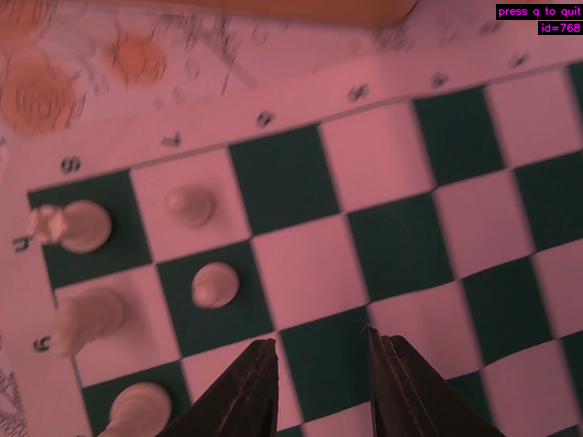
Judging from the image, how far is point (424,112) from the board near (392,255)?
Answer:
5.9cm
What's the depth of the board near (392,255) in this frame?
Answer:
15.2cm
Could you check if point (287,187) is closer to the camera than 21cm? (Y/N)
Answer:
Y
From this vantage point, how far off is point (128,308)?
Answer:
14.9cm
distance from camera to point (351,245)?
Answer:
15.2cm
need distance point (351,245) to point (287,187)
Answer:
3.4cm
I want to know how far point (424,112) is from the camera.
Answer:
15.4cm
